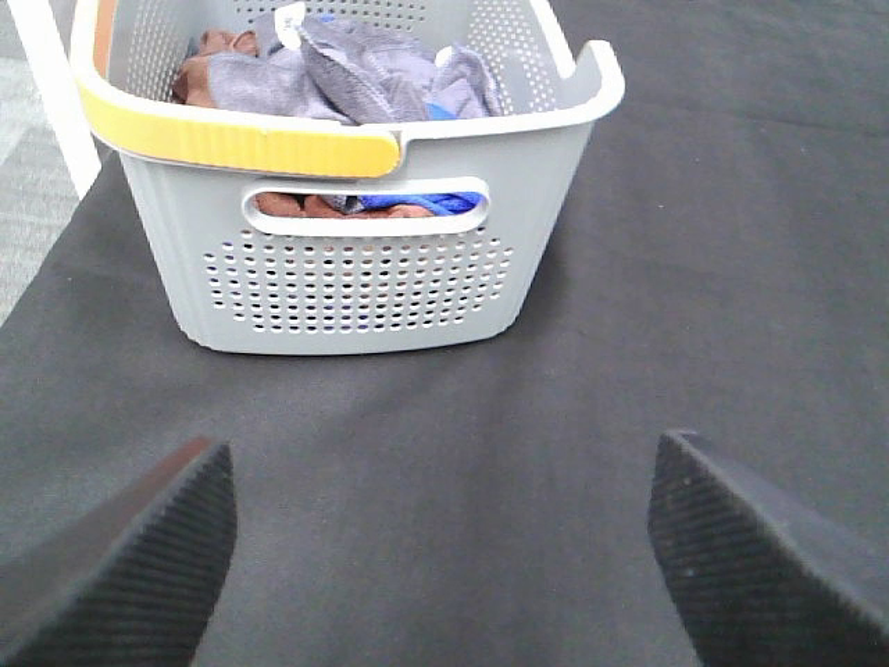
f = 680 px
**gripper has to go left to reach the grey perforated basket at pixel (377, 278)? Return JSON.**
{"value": true}

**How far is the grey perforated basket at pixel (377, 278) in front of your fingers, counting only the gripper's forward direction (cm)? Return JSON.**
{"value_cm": 26.2}

